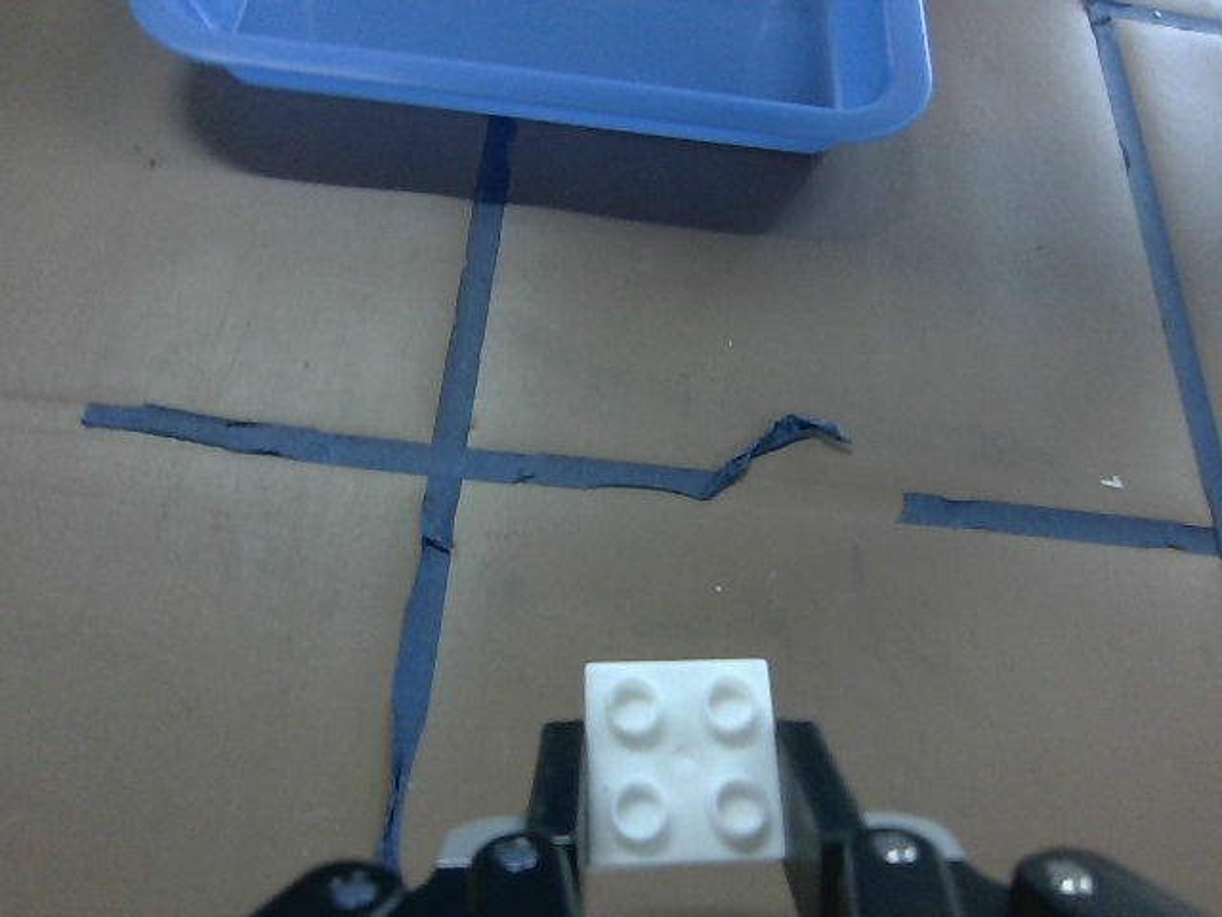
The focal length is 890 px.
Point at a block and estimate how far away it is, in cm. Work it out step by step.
Position in the image: (680, 740)
Edges: (679, 662), (687, 862)
Size in the image = √((687 - 679)² + (862 - 662)²) = 200 px
Real size ≈ 3.2 cm
Distance from the camera = focal length × real size / size in the image = 890 × 3.2 / 200 = 14.2 cm
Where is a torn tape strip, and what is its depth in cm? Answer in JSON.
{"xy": [923, 507], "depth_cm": 26.7}
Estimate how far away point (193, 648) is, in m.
0.227
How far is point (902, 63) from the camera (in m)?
0.301
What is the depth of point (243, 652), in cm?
22.8
